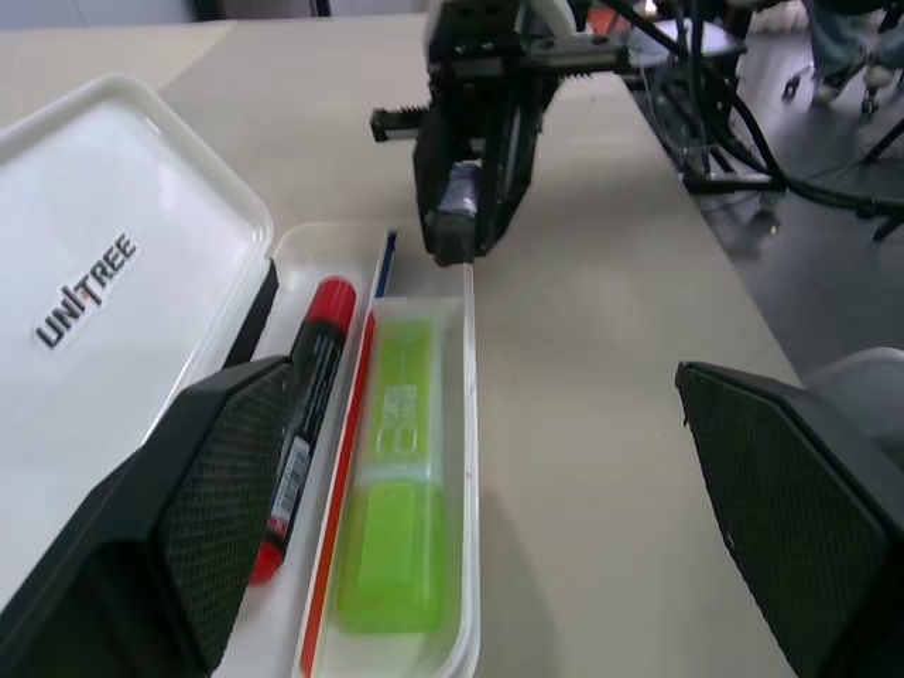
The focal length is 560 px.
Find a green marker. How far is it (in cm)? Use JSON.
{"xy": [393, 536], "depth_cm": 14.8}
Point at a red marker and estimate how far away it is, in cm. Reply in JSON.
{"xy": [318, 346], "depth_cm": 19.7}
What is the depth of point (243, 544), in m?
0.076
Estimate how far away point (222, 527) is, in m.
0.069
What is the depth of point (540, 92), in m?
0.217
